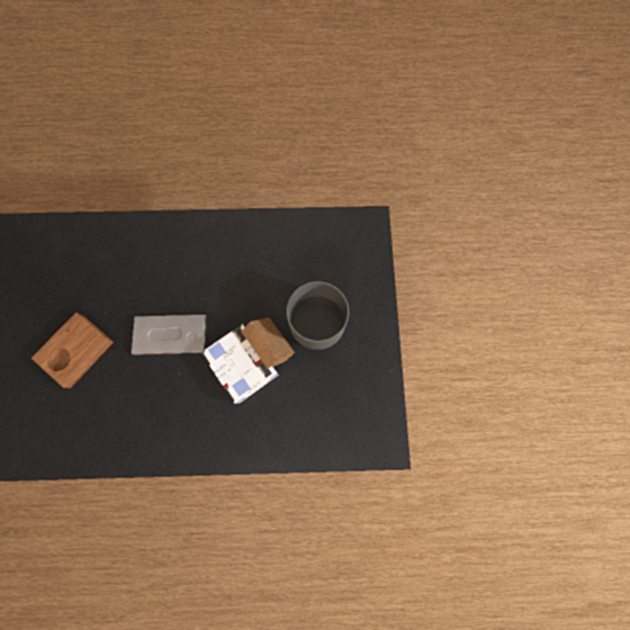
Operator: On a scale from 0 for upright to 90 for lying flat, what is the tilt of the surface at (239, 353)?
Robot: 90°.
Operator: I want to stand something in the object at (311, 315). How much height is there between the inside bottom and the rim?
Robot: 99mm.
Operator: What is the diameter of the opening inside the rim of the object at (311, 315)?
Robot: 128mm.
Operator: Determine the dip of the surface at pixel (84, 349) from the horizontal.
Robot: 0°.
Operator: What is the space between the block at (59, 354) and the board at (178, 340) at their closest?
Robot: 52mm.
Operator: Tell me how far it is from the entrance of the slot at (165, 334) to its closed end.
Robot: 5mm.
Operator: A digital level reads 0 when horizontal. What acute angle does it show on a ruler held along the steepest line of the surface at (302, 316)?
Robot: 0°.
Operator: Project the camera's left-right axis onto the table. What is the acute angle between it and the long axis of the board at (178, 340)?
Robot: 2°.
